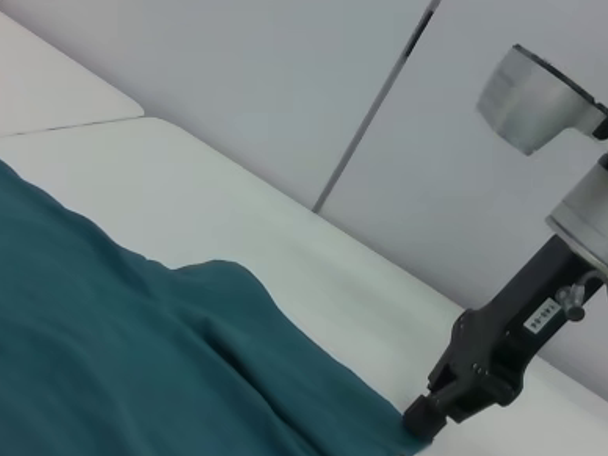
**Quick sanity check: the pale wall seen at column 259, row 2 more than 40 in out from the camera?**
No

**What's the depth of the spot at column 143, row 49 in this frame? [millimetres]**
Around 891 mm

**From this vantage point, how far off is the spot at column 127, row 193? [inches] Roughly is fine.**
Around 27 in

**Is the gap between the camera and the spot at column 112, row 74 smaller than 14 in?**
No

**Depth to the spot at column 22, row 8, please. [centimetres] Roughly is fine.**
Around 92 cm

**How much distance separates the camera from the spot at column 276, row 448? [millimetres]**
Around 483 mm

